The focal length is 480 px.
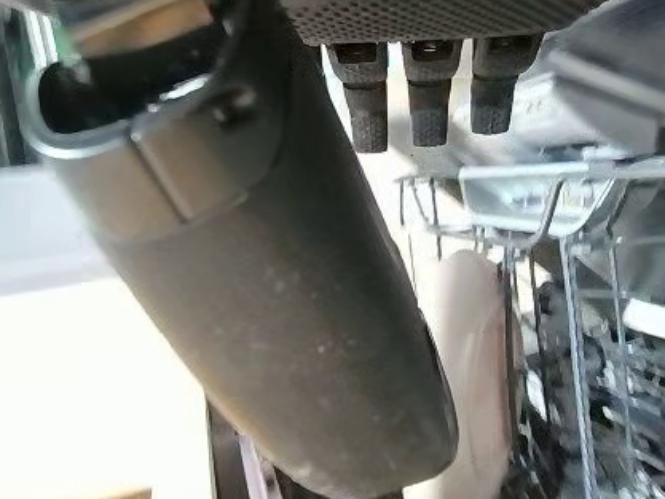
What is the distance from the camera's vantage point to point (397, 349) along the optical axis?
0.276 feet

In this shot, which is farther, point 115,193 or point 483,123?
point 483,123

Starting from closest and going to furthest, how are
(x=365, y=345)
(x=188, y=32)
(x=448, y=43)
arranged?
(x=188, y=32)
(x=365, y=345)
(x=448, y=43)

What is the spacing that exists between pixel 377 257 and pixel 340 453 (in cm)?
4.1

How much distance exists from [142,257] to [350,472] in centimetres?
5.9

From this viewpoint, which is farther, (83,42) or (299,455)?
(299,455)

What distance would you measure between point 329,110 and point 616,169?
0.257 metres

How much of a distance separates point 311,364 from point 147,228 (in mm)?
31

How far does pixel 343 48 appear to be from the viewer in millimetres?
117

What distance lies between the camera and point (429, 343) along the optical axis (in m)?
0.093

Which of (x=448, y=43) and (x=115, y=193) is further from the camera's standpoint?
(x=448, y=43)

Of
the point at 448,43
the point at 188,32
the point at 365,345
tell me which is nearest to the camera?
the point at 188,32

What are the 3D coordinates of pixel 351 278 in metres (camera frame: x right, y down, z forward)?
(0.003, 0.004, 0.073)

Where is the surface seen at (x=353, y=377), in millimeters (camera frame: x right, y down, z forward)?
(4, 21, 81)

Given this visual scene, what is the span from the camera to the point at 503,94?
0.451 ft

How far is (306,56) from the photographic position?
0.064 metres

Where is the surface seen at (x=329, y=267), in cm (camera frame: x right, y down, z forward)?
(0.0, 0.2, 7.0)

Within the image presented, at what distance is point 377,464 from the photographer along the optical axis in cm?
9.6

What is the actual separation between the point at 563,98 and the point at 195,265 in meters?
0.259

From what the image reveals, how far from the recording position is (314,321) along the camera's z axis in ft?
0.236

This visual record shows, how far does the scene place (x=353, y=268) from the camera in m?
0.073

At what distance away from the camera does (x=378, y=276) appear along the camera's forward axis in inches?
3.06

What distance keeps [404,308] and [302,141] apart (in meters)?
0.037
